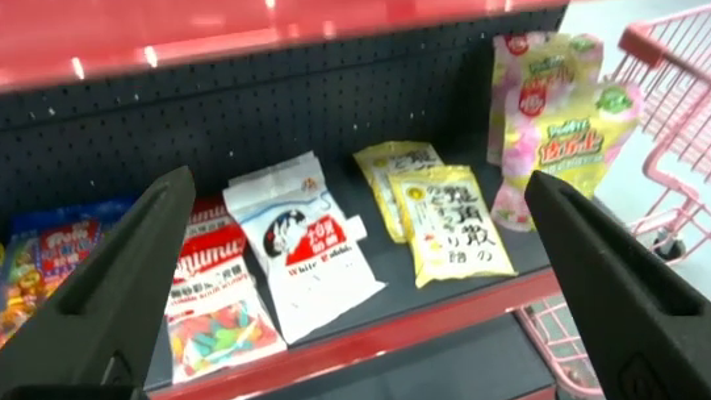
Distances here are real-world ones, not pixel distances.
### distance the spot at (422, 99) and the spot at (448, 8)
Around 47.1 centimetres.

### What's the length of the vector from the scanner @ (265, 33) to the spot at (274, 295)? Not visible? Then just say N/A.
N/A

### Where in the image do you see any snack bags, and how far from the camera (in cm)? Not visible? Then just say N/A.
(304, 244), 53.7 centimetres

